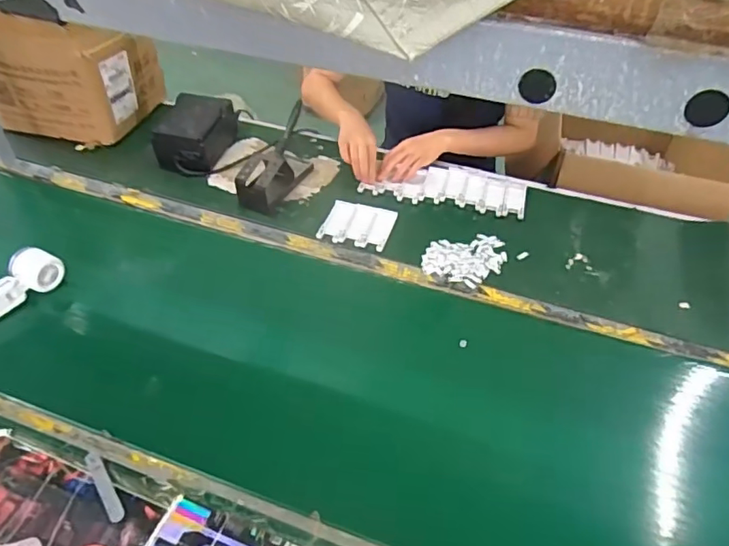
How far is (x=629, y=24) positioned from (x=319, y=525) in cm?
57.7

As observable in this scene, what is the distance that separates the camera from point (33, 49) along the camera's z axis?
100.4 centimetres

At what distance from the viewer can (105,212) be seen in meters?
1.438

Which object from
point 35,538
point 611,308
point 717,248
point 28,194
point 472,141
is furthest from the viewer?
point 28,194

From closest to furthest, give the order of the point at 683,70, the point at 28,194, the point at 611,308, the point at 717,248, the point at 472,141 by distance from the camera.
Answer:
the point at 683,70 < the point at 611,308 < the point at 717,248 < the point at 472,141 < the point at 28,194

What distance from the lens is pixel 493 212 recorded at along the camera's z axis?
3.258 ft

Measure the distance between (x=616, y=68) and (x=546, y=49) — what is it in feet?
0.083

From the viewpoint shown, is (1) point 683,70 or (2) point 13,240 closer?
(1) point 683,70

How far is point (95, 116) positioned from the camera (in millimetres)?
1083

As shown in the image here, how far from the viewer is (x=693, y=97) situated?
19.1cm

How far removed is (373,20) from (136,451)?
639 mm

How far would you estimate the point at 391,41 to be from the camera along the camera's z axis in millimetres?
186

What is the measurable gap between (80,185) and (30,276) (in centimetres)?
27.3

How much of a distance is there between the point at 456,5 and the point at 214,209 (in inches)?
35.74

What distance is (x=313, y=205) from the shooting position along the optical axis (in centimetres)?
100.0

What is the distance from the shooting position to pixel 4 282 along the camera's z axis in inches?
31.82

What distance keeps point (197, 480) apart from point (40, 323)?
438 mm

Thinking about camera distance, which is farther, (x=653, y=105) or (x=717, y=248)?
(x=717, y=248)

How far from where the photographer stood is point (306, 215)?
980 mm

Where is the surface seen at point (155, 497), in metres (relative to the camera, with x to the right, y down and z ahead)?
(-0.236, 0.254, 0.616)

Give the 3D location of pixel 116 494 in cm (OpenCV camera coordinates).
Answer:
(-27.9, 25.0, 61.4)

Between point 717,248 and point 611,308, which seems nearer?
point 611,308

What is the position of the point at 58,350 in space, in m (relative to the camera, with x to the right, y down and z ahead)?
(-0.529, 0.134, 0.941)
